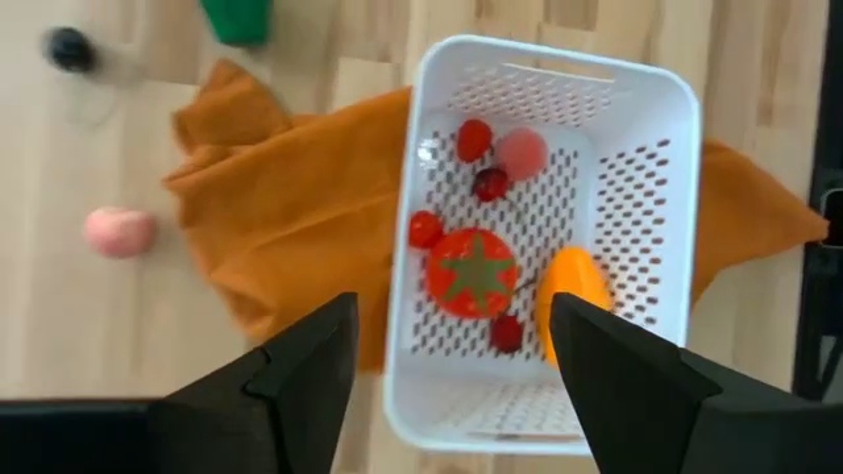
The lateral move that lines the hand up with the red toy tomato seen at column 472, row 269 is 0.017 metres to the right.
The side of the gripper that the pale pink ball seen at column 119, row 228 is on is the left.
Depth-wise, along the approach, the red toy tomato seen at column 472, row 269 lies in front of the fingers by 0.126 metres.
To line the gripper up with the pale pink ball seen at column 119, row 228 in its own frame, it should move 0.187 metres to the left and 0.021 metres down.
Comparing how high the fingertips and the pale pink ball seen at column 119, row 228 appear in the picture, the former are lower.
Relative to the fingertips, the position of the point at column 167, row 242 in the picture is higher.
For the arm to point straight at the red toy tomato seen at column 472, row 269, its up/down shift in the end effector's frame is 0.043 metres down.
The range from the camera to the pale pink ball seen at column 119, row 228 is 0.244 metres.
